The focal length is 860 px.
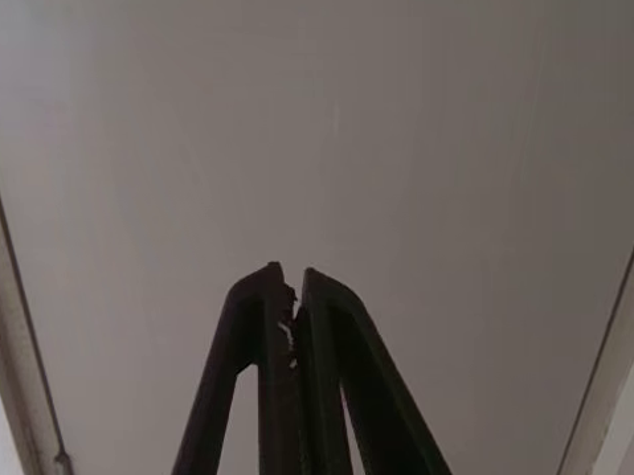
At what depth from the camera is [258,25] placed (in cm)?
83.6

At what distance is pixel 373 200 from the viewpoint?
0.96m

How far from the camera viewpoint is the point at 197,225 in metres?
0.96

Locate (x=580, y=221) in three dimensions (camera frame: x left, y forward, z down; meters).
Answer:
(-0.289, 1.001, -0.015)

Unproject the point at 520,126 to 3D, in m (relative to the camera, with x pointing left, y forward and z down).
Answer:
(-0.204, 0.922, -0.110)

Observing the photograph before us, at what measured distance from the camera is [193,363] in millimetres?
1080

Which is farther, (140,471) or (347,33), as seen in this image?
(140,471)

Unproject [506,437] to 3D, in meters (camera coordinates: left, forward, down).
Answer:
(-0.265, 1.223, 0.283)

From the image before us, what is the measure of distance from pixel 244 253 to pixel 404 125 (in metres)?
0.22

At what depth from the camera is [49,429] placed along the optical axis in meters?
1.15

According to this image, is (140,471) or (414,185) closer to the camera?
(414,185)

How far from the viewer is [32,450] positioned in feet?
3.78

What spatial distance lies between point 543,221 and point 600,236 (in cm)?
7.3

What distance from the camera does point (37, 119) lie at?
87.7cm

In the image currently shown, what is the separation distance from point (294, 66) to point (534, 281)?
0.40 metres

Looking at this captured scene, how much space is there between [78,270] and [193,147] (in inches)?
8.55

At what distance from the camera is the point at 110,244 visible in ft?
3.19

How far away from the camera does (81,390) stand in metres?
1.11

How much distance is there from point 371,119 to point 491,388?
1.461 ft

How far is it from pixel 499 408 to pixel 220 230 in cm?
47.8

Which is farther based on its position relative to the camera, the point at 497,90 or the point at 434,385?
the point at 434,385
